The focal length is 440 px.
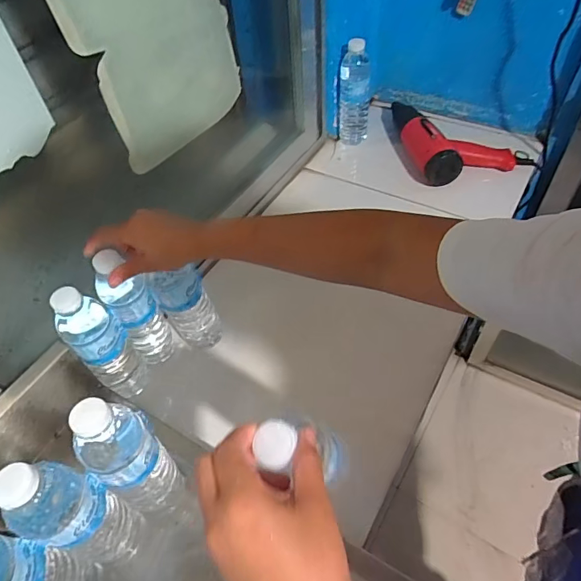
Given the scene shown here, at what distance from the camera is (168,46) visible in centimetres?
52.6

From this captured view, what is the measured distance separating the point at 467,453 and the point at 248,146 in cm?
116.8

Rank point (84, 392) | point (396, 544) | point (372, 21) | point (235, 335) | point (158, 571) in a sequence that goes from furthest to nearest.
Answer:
point (396, 544)
point (372, 21)
point (235, 335)
point (84, 392)
point (158, 571)

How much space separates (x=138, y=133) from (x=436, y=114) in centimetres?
74.3

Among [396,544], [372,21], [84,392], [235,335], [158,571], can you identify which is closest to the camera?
[158,571]

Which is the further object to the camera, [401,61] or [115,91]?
[401,61]

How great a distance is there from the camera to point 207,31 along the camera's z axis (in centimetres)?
56.8

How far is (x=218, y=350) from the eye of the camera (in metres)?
0.658

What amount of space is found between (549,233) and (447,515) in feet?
4.112

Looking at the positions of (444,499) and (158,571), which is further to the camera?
(444,499)

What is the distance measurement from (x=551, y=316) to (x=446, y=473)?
49.54 inches

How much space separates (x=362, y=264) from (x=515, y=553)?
1.205 metres

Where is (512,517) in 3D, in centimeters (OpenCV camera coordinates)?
(65.1, 66.4, 127.7)

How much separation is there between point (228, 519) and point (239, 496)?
0.012 m

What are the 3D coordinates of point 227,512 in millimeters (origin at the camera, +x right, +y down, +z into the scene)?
(-35, 124, 243)

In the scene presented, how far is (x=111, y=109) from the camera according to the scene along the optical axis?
0.509 m

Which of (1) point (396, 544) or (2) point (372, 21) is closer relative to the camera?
(2) point (372, 21)

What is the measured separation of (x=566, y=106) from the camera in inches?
33.26

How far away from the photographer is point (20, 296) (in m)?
0.502

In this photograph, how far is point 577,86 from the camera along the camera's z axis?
2.677ft

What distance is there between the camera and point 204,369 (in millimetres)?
649

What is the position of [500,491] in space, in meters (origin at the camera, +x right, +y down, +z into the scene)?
(0.643, 0.617, 1.337)

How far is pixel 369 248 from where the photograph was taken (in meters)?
0.438
